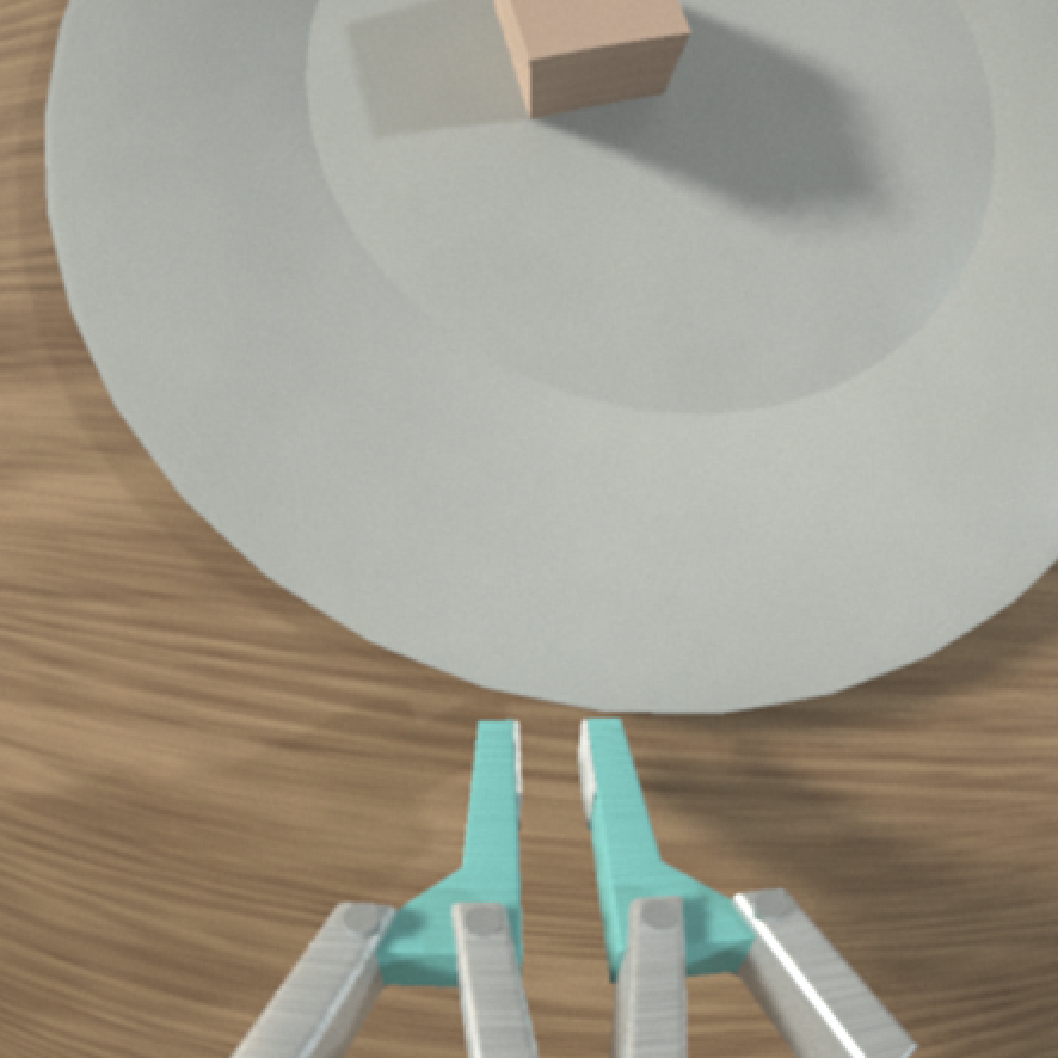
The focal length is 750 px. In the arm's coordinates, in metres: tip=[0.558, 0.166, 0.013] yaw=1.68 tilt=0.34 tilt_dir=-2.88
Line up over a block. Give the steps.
Block: pixel (588, 34)
Where the gripper would land: (547, 701)
Offset right in the image ~ 0.005 m
Offset up in the image ~ 0.111 m
Image right, in the arm's axes = (cos(yaw), sin(yaw)) = (cos(1.68), sin(1.68)) = (-0.109, 0.994)
Image up, in the arm's axes = (-sin(yaw), cos(yaw)) = (-0.994, -0.109)
Move = offset right * image right + offset up * image up = 0.005 * (-0.109, 0.994) + 0.111 * (-0.994, -0.109) = (-0.111, -0.007) m
Goal = tip + move = (0.558, 0.166) + (-0.111, -0.007) = (0.447, 0.159) m
Length of the move = sqrt((-0.111)**2 + (-0.007)**2) = 0.111 m
Lined up already (within 0.02 m)? 0.111 >= 0.02, so no
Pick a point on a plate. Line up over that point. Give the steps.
Plate: pixel (629, 306)
Where the gripper would land: (547, 701)
Offset right in the image ~ 0.014 m
Offset up in the image ~ 0.073 m
Image right, in the arm's axes = (cos(yaw), sin(yaw)) = (cos(1.68), sin(1.68)) = (-0.109, 0.994)
Image up, in the arm's axes = (-sin(yaw), cos(yaw)) = (-0.994, -0.109)
Move = offset right * image right + offset up * image up = 0.014 * (-0.109, 0.994) + 0.073 * (-0.994, -0.109) = (-0.074, 0.006) m
Goal = tip + move = (0.558, 0.166) + (-0.074, 0.006) = (0.484, 0.172) m
Length of the move = sqrt((-0.074)**2 + 0.006**2) = 0.074 m
Lined up already (within 0.02 m)? 0.074 >= 0.02, so no
